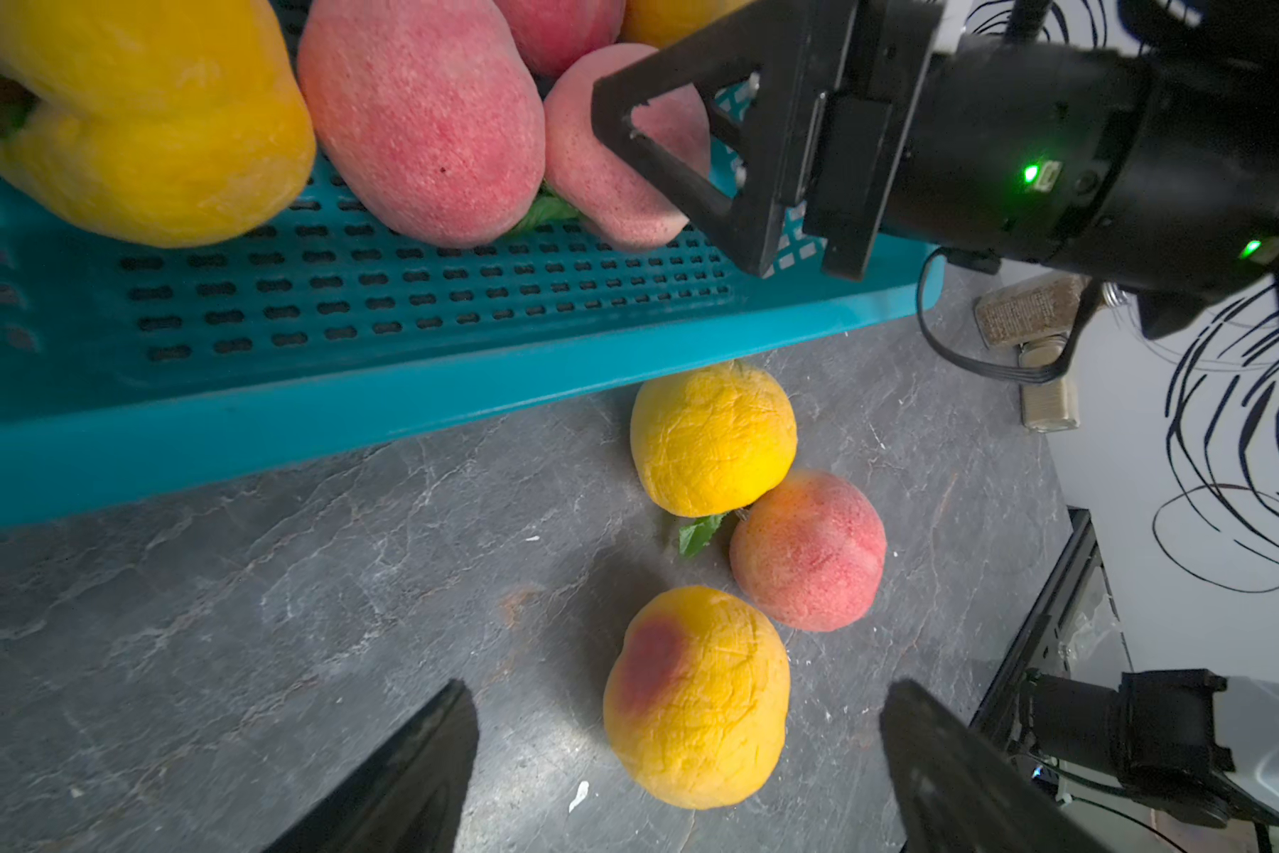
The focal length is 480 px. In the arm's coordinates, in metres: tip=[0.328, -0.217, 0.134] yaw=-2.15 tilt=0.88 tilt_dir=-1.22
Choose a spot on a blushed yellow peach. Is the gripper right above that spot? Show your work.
Blushed yellow peach: pixel (698, 699)
Spot straight below the gripper: (496, 616)
Offset right in the picture: about 0.054 m
Offset up in the picture: about -0.024 m
Picture right, in the arm's axes = (cos(yaw), sin(yaw)) = (cos(-2.15), sin(-2.15)) = (-0.547, -0.837)
Picture up, in the arm's axes = (-sin(yaw), cos(yaw)) = (0.837, -0.547)
Move = offset right * picture right + offset up * picture up = 0.054 * (-0.547, -0.837) + (-0.024) * (0.837, -0.547) = (-0.050, -0.032) m
New position = tip + move = (0.328, -0.217) + (-0.050, -0.032) = (0.278, -0.249) m
Distance to move = sqrt((-0.050)^2 + (-0.032)^2) = 0.059 m
Lined up (within 0.02 m)? 0.059 >= 0.02, so no
